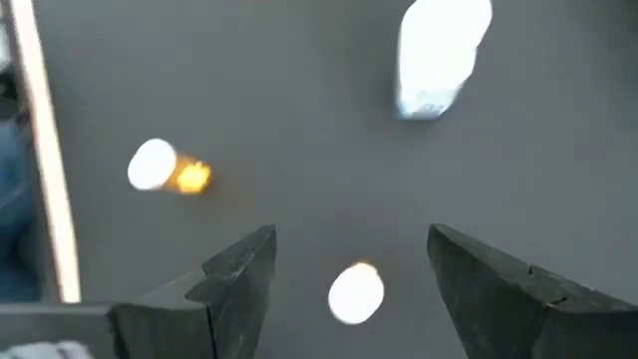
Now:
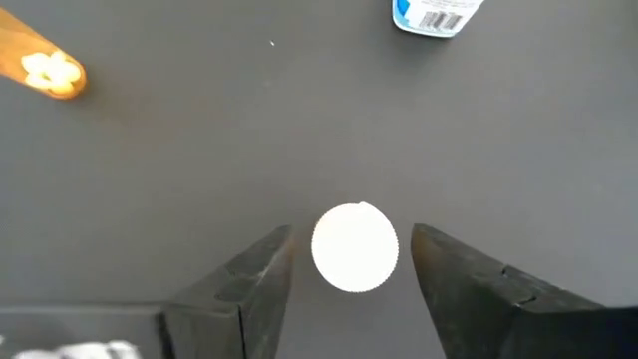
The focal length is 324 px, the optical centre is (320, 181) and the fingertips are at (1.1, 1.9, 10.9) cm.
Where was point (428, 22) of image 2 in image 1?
[423, 110]
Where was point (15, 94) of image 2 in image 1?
[165, 196]
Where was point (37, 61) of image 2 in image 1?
[187, 171]
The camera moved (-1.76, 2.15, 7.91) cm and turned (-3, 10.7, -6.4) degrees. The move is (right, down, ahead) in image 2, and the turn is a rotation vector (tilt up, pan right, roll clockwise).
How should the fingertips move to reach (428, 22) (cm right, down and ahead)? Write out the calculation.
Match in image 1: (423, 110)
Lens distortion: small
Without the rotation = (423, 110) rotated by (3, -10.7, 6.4) degrees = (368, 104)
Parallax in y = 104 - 22 = 82 px
Pixels from centre = 104 - 181 = -77 px
Depth = (focal length · move down - pixels from centre · move ahead) / parallax = (324 · 2.15 - (-77) · 7.91) / 82 = (696.6 - (-609.07)) / 82 = 1305.67 / 82 = 15.9 cm
Right of the camera = (x - centre x) · depth / focal length = (428 - 320) · 15.9 / 324 = 5.3 cm
Down from the camera = (y - centre y) · depth / focal length = (22 - 181) · 15.9 / 324 = -7.8 cm
Offset = (right, down, depth) - fingertips = (5.3, -7.8, 15.9) - (1.1, 1.9, 10.9) = (4.2, -9.7, 5.0) cm
Is that point where the fingertips would close? no
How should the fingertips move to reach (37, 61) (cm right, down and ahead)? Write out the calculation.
Match in image 1: (187, 171)
Lens distortion: small
Without the rotation = (187, 171) rotated by (3, -10.7, 6.4) degrees = (112, 132)
Parallax in x = 112 - 37 = 75 px
Pixels from centre = 112 - 320 = -208 px
Depth = (focal length · move right - pixels from centre · move ahead) / parallax = (324 · (-1.76) - (-208) · 7.91) / 75 = (-570.24 - (-1645.28)) / 75 = 1075.04 / 75 = 14.3 cm
Right of the camera = (x - centre x) · depth / focal length = (37 - 320) · 14.3 / 324 = -12.5 cm
Down from the camera = (y - centre y) · depth / focal length = (61 - 181) · 14.3 / 324 = -5.3 cm
Offset = (right, down, depth) - fingertips = (-12.5, -5.3, 14.3) - (1.1, 1.9, 10.9) = (-13.6, -7.2, 3.4) cm
Is that point where the fingertips would close? no
